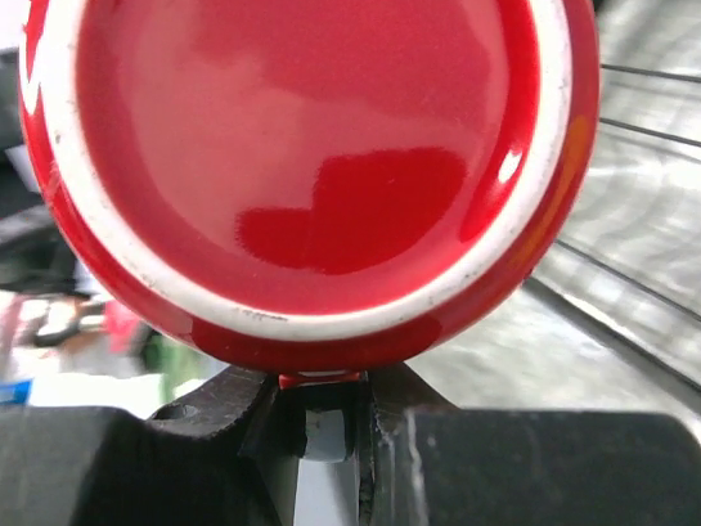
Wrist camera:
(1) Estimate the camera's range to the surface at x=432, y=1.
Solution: Around 7.7 centimetres.
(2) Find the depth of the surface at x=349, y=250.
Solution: Around 8.0 centimetres.
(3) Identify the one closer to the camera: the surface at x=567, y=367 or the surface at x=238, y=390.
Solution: The surface at x=238, y=390.
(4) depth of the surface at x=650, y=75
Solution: Around 36.4 centimetres.
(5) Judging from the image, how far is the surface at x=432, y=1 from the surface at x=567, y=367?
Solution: Around 34.0 centimetres.
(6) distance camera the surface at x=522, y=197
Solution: Around 7.9 centimetres.
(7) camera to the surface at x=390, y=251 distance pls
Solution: Around 8.1 centimetres.
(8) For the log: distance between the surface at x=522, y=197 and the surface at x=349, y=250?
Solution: Around 2.8 centimetres.
